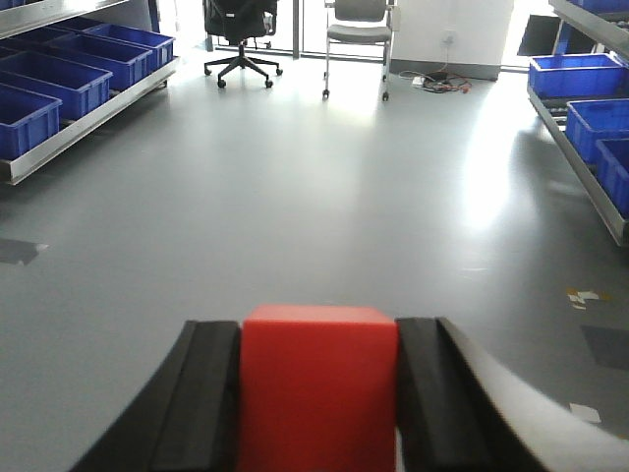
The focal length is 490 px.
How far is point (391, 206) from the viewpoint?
7.223ft

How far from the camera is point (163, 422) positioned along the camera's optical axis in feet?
0.261

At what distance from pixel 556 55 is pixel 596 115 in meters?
0.933

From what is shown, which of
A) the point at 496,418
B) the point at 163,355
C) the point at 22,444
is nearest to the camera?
the point at 496,418

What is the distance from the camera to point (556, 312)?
5.329 ft

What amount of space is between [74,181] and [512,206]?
203.9 cm

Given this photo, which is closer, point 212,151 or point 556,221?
point 556,221

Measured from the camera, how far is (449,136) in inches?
115.81

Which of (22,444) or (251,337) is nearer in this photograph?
(251,337)

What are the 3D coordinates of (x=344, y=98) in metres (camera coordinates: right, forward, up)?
(0.220, 3.499, 0.862)

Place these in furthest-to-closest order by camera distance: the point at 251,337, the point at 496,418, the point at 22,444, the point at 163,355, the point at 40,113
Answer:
the point at 40,113, the point at 163,355, the point at 22,444, the point at 251,337, the point at 496,418

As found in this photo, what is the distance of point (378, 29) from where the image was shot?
3454mm

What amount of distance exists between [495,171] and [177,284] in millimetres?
1718

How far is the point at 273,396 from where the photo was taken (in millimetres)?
98

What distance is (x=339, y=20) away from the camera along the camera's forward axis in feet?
12.212

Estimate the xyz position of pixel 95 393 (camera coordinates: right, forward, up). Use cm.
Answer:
(-57.9, 130.1, -46.7)

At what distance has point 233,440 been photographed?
0.295 feet

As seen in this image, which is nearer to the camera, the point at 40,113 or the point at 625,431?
the point at 625,431

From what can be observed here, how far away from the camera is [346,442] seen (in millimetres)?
100

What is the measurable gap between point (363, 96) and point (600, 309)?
7.669ft

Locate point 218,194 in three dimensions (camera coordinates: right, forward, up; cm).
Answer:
(-43.9, 223.9, 11.2)

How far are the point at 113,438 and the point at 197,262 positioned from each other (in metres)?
1.772

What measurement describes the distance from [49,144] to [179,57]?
1534 millimetres
